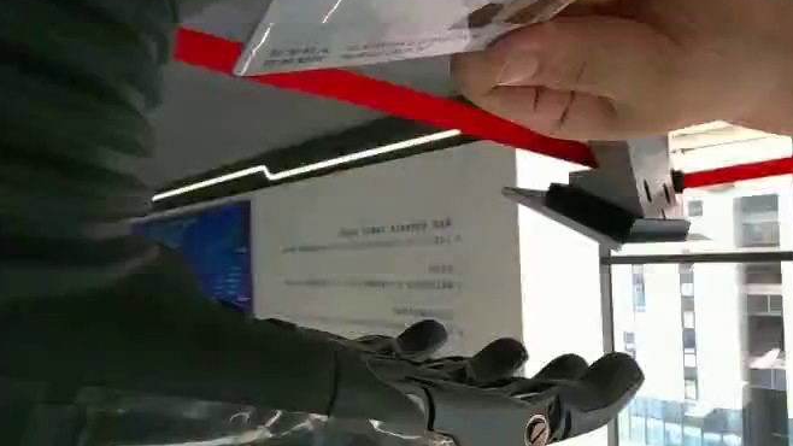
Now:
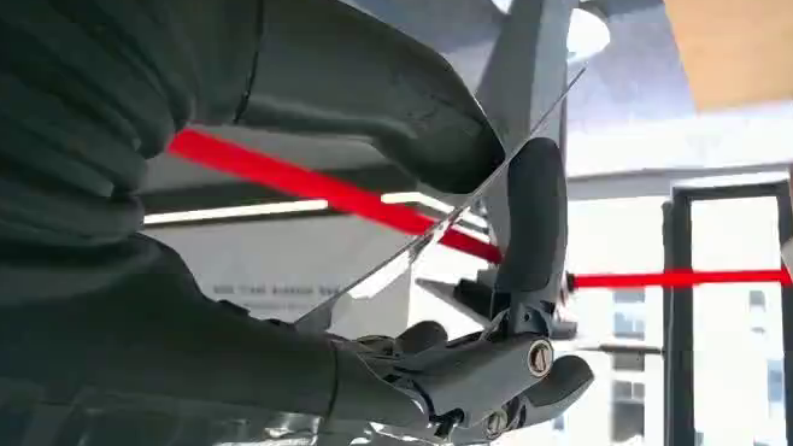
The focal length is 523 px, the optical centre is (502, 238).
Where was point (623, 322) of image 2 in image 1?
[753, 233]
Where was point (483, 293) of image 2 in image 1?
[576, 195]
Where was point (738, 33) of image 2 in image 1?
out of view
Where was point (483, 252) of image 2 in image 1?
[575, 157]
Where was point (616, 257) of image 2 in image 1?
[740, 161]
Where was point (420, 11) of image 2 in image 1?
out of view
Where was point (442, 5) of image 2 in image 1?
out of view
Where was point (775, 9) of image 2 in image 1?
out of view
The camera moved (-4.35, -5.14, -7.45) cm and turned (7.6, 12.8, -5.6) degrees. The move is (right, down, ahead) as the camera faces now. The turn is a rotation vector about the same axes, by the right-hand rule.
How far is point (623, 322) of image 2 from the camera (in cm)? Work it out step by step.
Match in image 1: (753, 233)
Lens distortion: small
With the camera's turn undone = (753, 233) rotated by (-7.6, -12.8, 5.6) degrees = (619, 318)
Parallax in x = 619 − 623 = -4 px, too small to triangulate
Estimated depth ≈ 337.2 cm
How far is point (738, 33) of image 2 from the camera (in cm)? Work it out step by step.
Match in image 1: out of view, so can't triangulate
Estimated depth ≈ 44.6 cm
